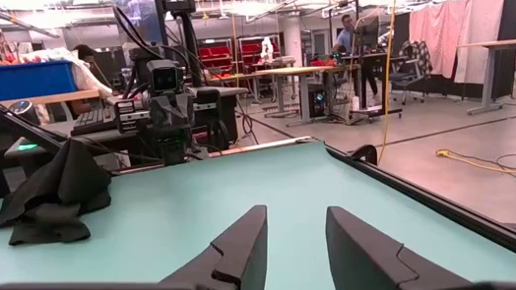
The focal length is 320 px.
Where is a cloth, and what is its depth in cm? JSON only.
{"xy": [63, 193], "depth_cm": 53.2}
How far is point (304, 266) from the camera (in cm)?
37.9
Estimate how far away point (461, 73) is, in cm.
504.9
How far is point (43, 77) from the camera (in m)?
1.237
